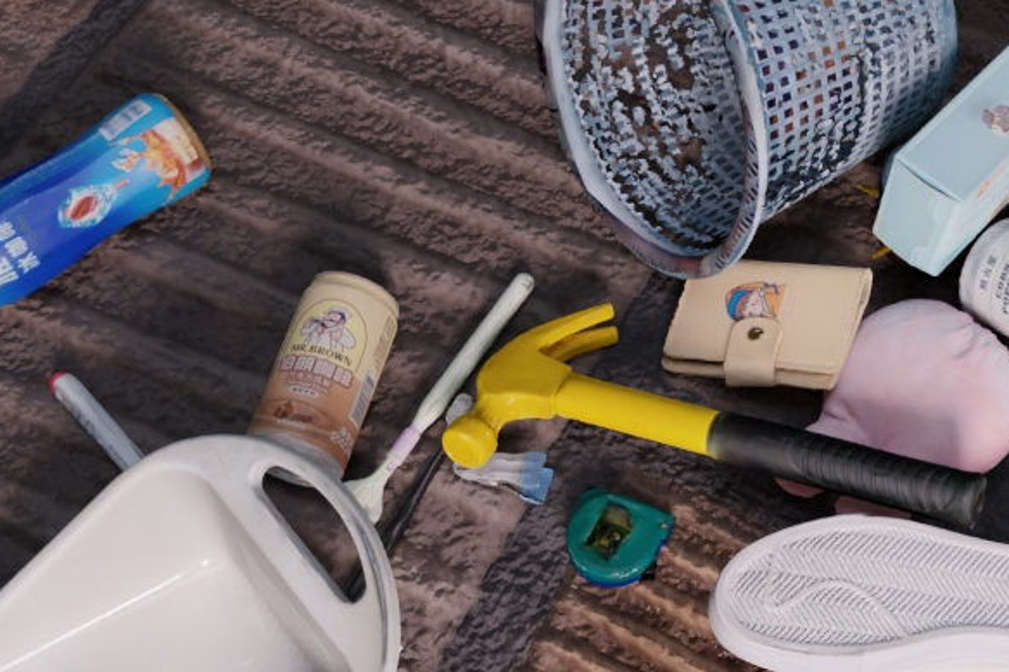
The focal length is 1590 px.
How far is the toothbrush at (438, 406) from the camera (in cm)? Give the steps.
Edges: (518, 274), (362, 508)
Real span across the line of sight: about 16.7 cm
Span in the image = sqrt((518 - 362)^2 + (508 - 274)^2) = 281 px
Distance = focal length * real span / span in the image = 1590 * 16.7 / 281 = 94.5 cm
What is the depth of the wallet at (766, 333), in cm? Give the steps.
Edges: (671, 319), (857, 330)
Real span across the line of sight: about 11.1 cm
Span in the image = sqrt((857 - 671)^2 + (330 - 319)^2) = 186 px
Distance = focal length * real span / span in the image = 1590 * 11.1 / 186 = 94.9 cm
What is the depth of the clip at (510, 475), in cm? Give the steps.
Edges: (456, 464), (547, 496)
Real span across the line of sight: about 5.6 cm
Span in the image = sqrt((547 - 456)^2 + (496 - 464)^2) = 96 px
Distance = focal length * real span / span in the image = 1590 * 5.6 / 96 = 92.8 cm
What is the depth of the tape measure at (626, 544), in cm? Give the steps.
Edges: (568, 522), (658, 557)
Real span across the line of sight: about 5.5 cm
Span in the image = sqrt((658 - 568)^2 + (557 - 522)^2) = 97 px
Distance = focal length * real span / span in the image = 1590 * 5.5 / 97 = 90.2 cm
